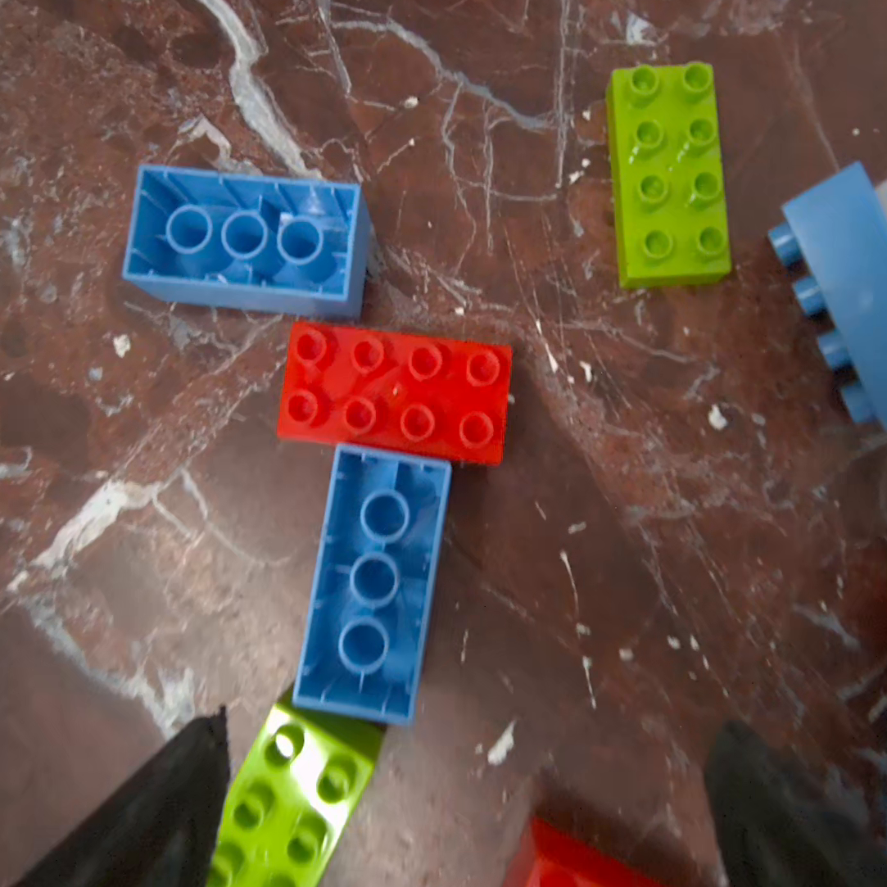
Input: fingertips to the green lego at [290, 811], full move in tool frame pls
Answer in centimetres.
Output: left by 4.3 centimeters, down by 6.3 centimeters, forward by 2.7 centimeters
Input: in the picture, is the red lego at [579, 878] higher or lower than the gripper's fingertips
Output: lower
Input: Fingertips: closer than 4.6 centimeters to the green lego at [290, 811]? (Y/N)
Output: N
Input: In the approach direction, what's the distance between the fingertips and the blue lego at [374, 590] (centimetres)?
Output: 5.7 centimeters
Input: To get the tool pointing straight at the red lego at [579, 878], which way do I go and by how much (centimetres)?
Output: right by 3.3 centimeters, down by 7.6 centimeters
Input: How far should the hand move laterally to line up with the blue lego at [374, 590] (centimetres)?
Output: left by 2.2 centimeters
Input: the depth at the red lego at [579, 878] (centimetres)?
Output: 14.4 centimeters
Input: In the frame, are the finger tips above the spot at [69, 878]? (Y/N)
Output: Y
